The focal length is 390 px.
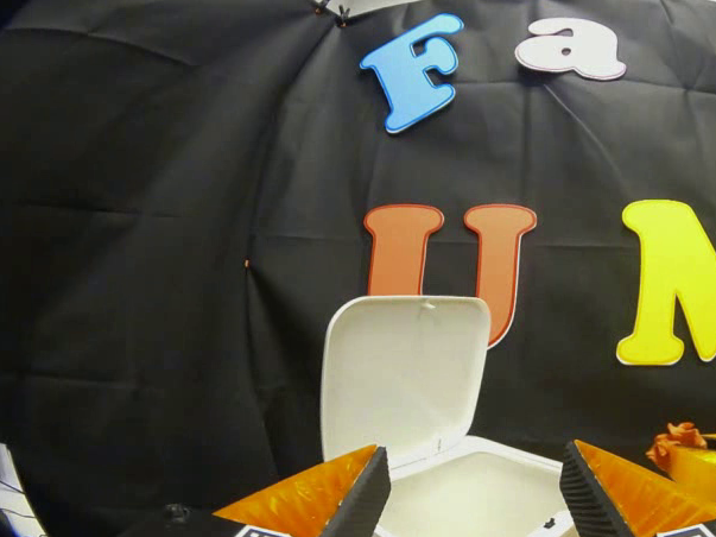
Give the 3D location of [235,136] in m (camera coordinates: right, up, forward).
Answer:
(-0.285, 0.317, 0.754)

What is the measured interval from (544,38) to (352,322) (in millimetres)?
779

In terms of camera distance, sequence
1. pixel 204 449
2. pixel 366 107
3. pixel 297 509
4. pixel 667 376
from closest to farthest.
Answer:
pixel 297 509
pixel 667 376
pixel 204 449
pixel 366 107

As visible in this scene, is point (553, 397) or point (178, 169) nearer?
point (553, 397)

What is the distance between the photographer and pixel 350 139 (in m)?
0.757

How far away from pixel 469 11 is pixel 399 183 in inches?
22.35

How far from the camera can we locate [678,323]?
0.407 metres

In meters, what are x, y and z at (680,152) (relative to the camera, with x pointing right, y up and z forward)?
(0.514, 0.243, 0.437)

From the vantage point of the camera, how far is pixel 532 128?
0.599 m

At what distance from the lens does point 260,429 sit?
753 millimetres

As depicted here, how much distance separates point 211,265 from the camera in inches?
28.71

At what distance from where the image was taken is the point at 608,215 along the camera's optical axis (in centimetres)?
49.4

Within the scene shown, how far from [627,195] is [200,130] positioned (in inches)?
32.00

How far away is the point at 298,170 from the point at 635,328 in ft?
2.315

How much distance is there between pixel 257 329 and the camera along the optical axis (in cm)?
76.3

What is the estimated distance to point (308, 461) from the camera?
702mm

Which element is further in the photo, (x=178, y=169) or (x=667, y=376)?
(x=178, y=169)

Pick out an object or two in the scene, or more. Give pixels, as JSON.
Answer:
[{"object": "paper", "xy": [677, 440]}]
